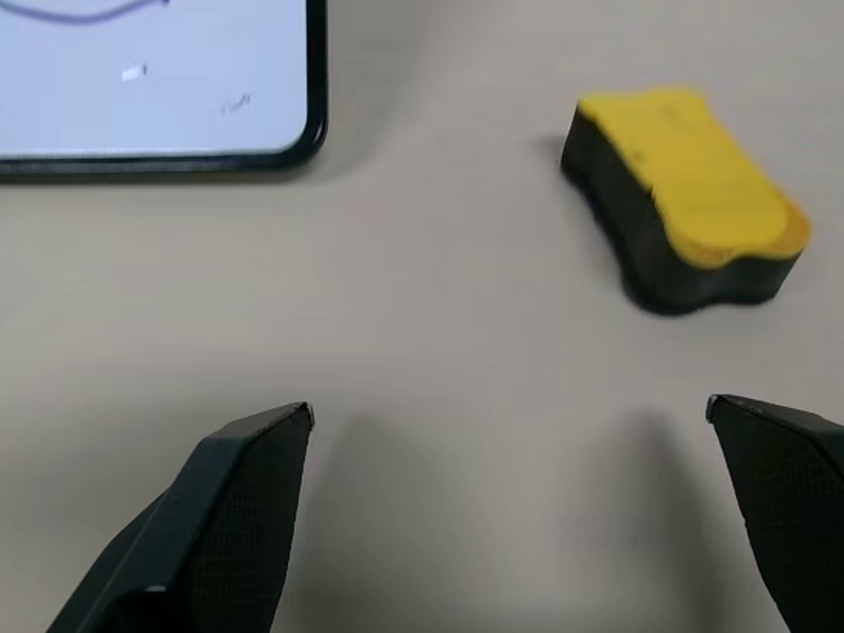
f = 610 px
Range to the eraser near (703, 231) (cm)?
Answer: Somewhere near 12.4 cm.
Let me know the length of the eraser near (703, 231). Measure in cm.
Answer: That's around 6.5 cm.
